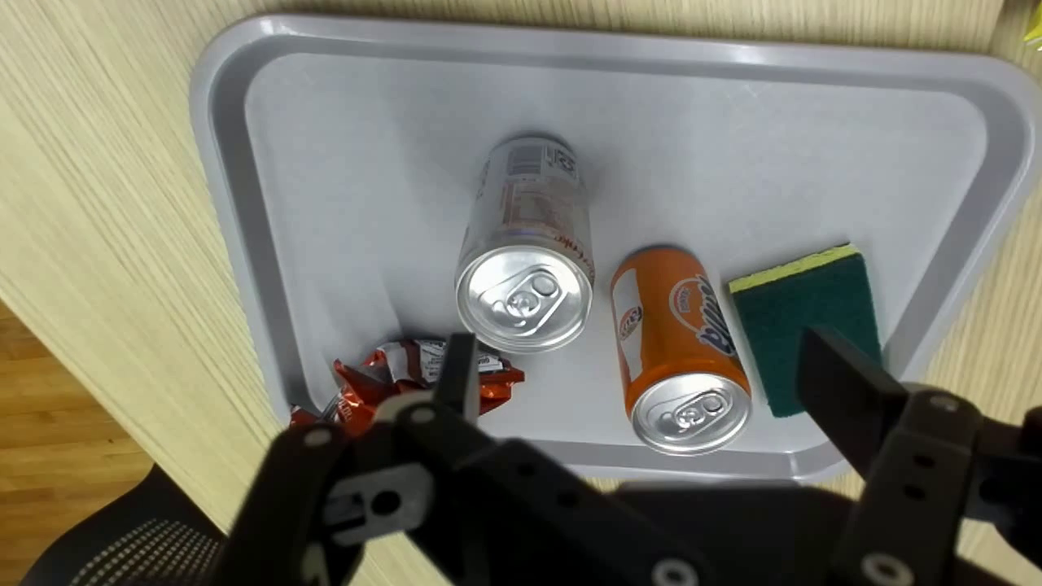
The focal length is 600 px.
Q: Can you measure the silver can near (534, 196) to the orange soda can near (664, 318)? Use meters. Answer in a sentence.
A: The orange soda can near (664, 318) lies at a distance from the silver can near (534, 196) of about 0.086 meters.
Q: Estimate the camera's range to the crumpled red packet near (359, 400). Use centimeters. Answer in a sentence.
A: In camera coordinates, the crumpled red packet near (359, 400) has a depth of 33.1 centimeters.
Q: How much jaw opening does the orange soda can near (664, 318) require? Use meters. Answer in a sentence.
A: To grasp the orange soda can near (664, 318), the gripper must open about 0.052 meters.
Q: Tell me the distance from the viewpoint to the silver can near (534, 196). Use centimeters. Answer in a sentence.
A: Along the camera's viewing axis, the silver can near (534, 196) is 24.5 centimeters out.
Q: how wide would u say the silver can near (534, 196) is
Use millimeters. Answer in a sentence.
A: The span of the silver can near (534, 196) from edge to edge is 52 millimeters.
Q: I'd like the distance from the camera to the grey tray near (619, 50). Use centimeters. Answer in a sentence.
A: From where the picture was taken, the grey tray near (619, 50) is about 25.8 centimeters away.
